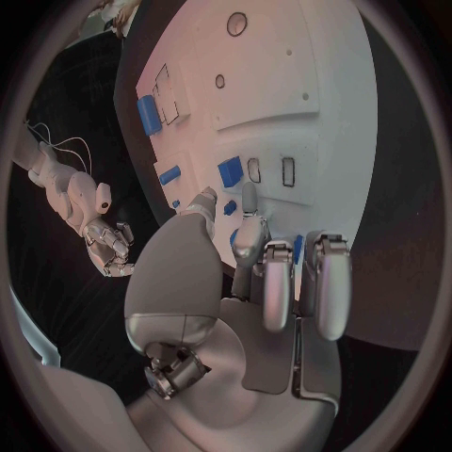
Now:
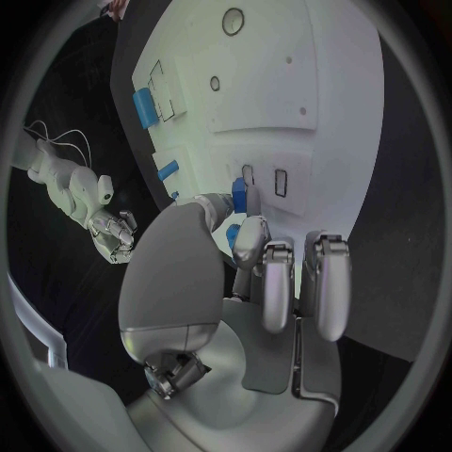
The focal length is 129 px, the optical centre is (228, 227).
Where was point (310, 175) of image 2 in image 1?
[316, 160]
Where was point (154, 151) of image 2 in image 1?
[156, 160]
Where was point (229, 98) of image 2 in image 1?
[234, 94]
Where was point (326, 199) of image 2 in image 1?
[334, 183]
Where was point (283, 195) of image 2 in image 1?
[292, 185]
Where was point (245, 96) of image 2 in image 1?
[249, 90]
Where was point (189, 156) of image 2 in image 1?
[192, 161]
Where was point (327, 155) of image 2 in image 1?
[331, 138]
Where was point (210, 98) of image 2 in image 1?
[215, 96]
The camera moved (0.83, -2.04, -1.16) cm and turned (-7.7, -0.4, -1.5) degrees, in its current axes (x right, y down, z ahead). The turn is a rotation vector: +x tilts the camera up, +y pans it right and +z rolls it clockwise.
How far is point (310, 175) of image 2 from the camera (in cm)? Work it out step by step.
Match in image 1: (316, 160)
Lens distortion: too large to triangulate
Estimated depth ≈ 9.6 cm
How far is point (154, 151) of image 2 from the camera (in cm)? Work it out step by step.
Match in image 1: (156, 160)
Lens distortion: too large to triangulate
Estimated depth ≈ 26.3 cm
